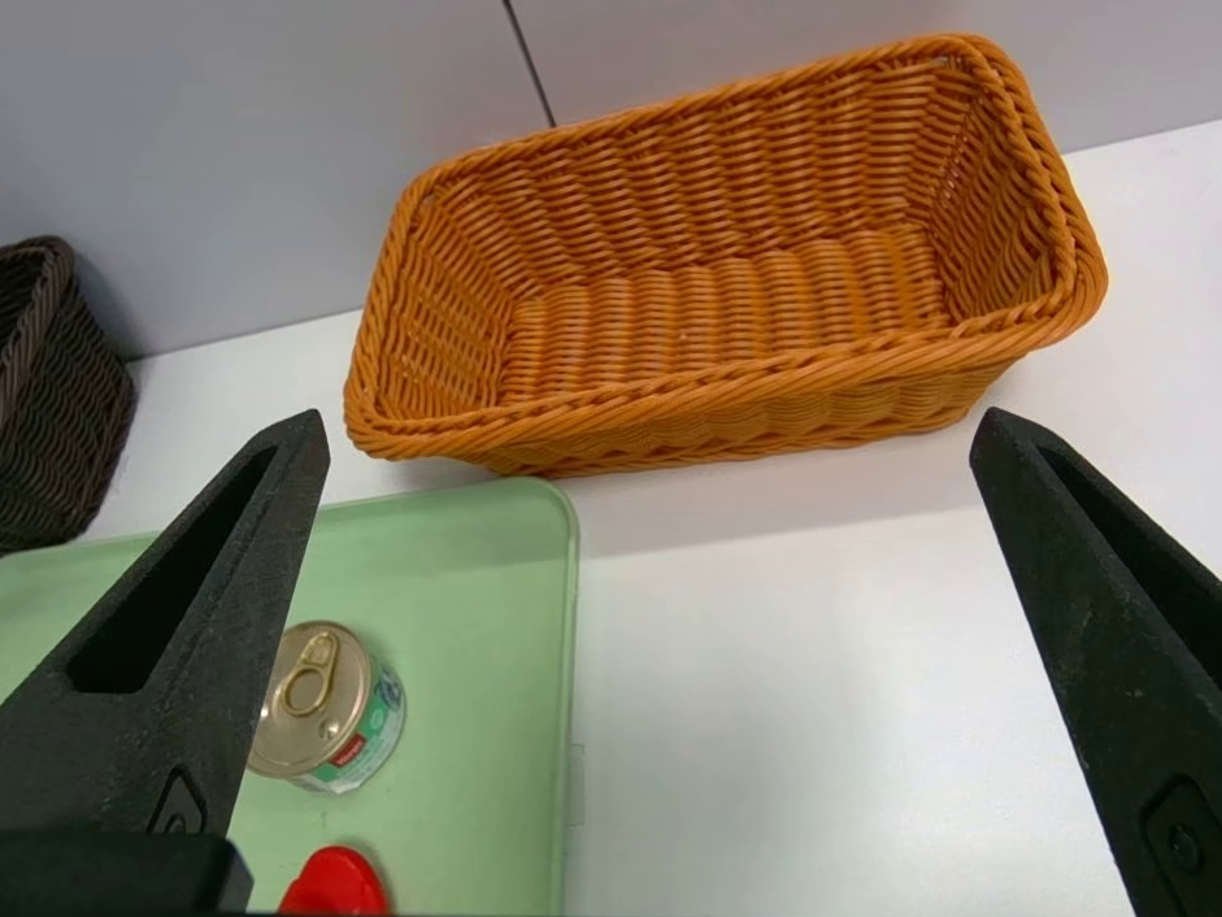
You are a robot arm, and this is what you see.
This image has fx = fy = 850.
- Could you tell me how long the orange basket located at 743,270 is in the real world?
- 29.9 centimeters.
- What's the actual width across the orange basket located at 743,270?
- 18.3 centimeters.
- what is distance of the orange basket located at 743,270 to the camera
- 45.1 centimeters.
